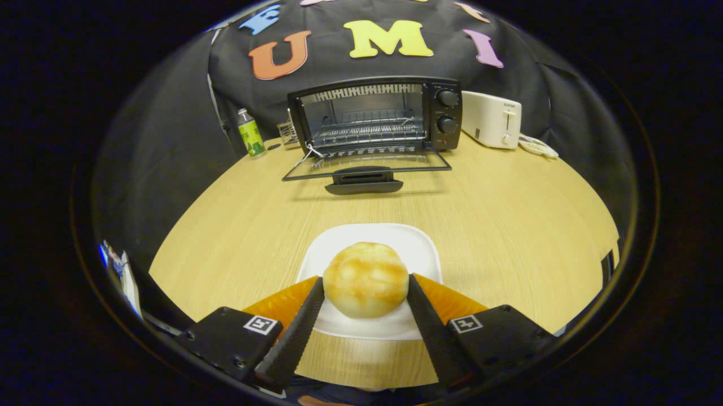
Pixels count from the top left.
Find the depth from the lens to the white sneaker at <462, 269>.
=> Not in this picture
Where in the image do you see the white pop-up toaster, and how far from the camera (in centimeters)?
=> <491, 119>, 29.2 cm
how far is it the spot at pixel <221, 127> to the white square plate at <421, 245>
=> 94.1 cm
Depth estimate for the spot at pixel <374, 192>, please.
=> 26.1 cm
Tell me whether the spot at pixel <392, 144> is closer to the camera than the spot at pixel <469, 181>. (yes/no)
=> No
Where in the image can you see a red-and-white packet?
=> Can't see any red-and-white packet
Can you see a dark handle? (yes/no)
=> Yes
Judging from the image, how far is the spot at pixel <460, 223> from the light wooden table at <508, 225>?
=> 6.9 cm
